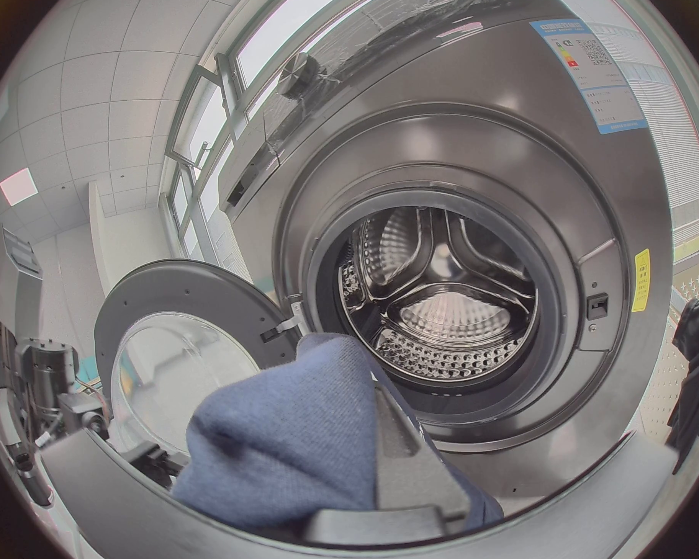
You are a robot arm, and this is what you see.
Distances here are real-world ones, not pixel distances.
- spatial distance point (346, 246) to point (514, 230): 21.4 centimeters
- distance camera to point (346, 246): 29.2 centimeters
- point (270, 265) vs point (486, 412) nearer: point (486, 412)
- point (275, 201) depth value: 26.1 centimeters
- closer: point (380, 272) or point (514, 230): point (514, 230)
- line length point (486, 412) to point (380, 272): 42.7 centimeters
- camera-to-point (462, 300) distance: 44.3 centimeters
